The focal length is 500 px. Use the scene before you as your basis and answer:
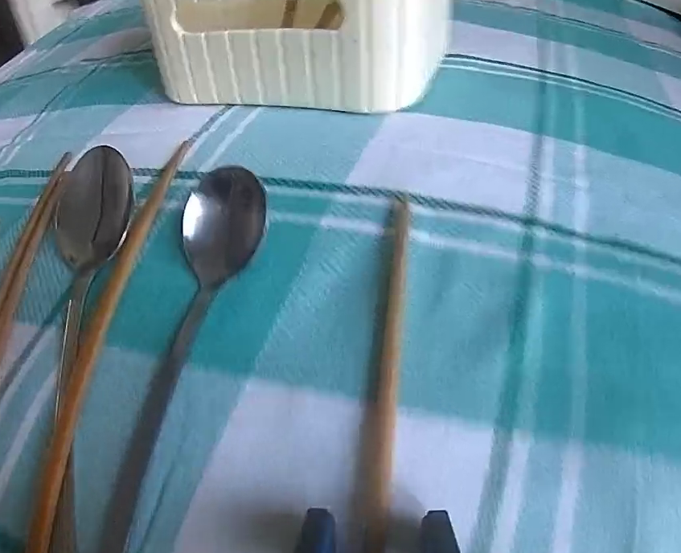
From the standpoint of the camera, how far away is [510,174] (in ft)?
0.713

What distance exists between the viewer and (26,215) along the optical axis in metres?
0.232

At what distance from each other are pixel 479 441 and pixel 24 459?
0.150 metres

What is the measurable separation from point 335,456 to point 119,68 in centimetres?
37.3

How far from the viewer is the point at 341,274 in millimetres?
179

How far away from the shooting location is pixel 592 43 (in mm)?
358

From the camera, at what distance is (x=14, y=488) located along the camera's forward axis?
12.8 cm

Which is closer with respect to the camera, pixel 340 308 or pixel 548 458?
pixel 548 458

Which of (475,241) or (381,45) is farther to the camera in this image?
(381,45)

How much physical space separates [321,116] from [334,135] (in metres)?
0.023

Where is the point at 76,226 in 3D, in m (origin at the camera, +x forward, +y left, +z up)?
(0.196, 0.115, 0.028)

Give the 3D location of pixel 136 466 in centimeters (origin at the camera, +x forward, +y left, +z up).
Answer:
(13.3, 6.3, -5.4)

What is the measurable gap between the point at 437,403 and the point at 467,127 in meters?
0.163

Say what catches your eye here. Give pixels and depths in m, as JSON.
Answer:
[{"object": "cloth", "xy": [664, 318], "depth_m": 0.158}]

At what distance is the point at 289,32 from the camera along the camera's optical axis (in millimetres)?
233

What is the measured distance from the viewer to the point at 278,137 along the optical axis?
248 millimetres

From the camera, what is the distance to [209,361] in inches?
6.18

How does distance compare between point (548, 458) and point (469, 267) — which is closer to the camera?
point (548, 458)
